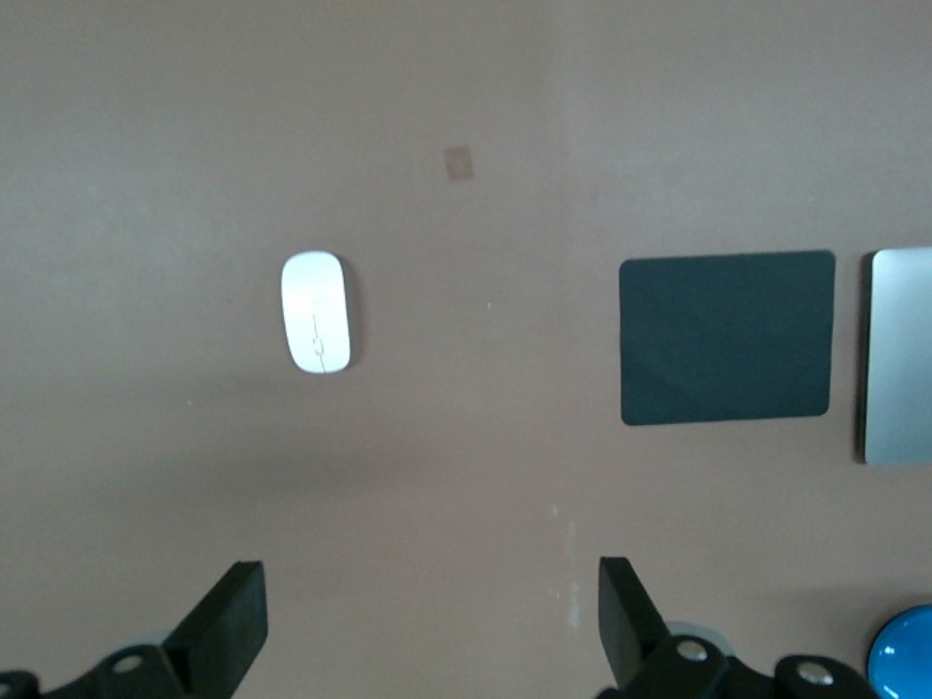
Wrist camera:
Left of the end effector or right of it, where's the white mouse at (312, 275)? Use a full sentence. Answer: The lateral correction needed for the white mouse at (312, 275) is to the left.
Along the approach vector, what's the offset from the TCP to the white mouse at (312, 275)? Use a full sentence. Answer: Counting only the direction the gripper points, the white mouse at (312, 275) is ahead of the jaw tips by 36.3 centimeters.
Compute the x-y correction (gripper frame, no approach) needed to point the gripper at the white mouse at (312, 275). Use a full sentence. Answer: Aligning the claw with the white mouse at (312, 275) in gripper coordinates takes 13.5 centimeters to the left and 10.4 centimeters up.
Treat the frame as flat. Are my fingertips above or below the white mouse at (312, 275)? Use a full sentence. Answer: In the frame, the fingertips are below the white mouse at (312, 275).
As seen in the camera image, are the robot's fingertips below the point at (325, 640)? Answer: No.
